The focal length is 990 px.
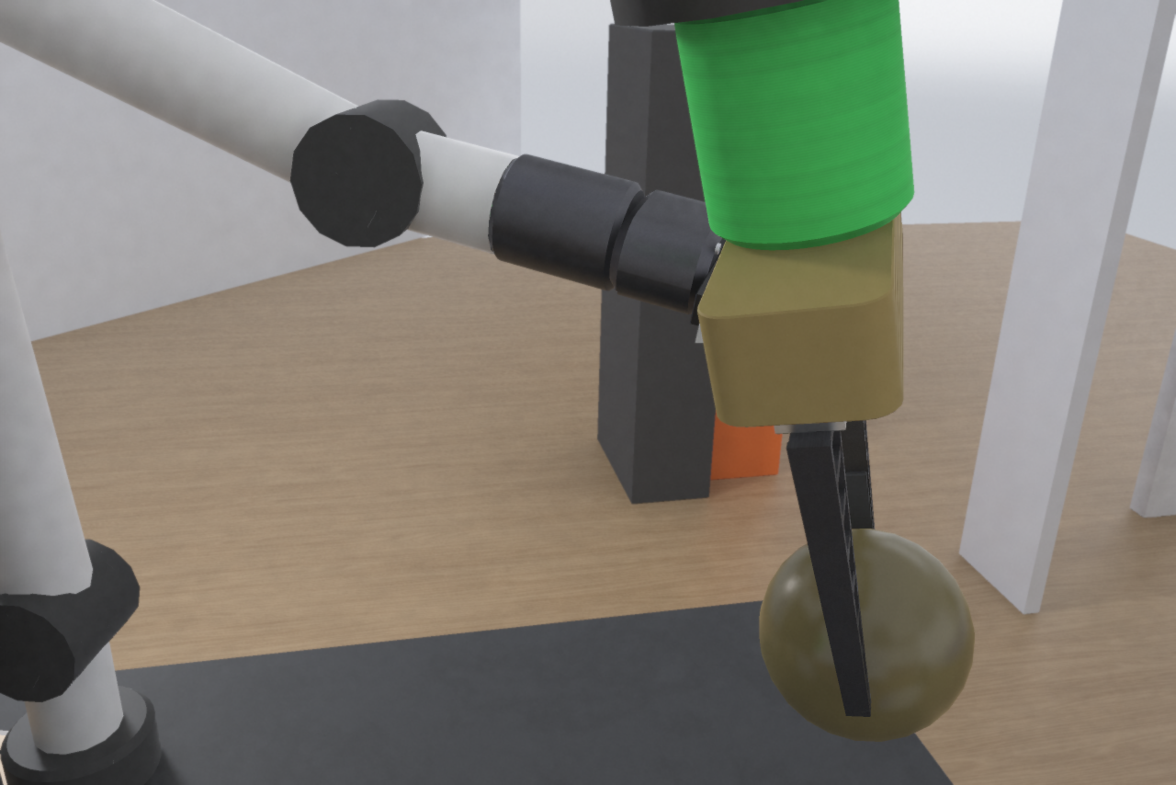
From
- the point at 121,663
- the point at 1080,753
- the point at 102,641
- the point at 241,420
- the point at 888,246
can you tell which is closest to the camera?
the point at 888,246

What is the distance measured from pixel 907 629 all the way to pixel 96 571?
442 millimetres

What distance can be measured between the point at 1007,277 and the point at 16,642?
4.587 metres

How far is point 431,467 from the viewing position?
2588 millimetres

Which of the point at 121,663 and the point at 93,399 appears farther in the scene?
the point at 93,399

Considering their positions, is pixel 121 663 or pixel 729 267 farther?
pixel 121 663

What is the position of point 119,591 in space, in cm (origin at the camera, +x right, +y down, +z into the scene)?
(-26.0, 11.0, 55.1)

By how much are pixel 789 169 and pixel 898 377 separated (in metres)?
0.054

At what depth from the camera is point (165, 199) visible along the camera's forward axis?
3.722m

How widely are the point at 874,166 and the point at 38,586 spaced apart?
1.546 ft

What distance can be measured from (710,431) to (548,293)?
182.3 centimetres

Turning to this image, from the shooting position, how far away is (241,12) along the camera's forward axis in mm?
3810

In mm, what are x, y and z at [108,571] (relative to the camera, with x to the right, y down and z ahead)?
(-265, 99, 550)

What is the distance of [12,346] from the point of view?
0.476m

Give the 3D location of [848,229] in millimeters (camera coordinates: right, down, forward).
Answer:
(62, -39, 235)

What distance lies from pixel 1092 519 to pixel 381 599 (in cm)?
169.0

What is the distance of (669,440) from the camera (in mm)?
2377

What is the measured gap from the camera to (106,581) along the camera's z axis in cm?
54.4

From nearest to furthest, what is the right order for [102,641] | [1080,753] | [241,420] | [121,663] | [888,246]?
[888,246], [102,641], [1080,753], [121,663], [241,420]

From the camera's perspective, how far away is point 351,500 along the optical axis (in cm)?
241.3

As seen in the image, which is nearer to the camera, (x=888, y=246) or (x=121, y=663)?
(x=888, y=246)

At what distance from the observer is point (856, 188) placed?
0.760 feet

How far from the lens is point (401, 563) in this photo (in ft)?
7.078
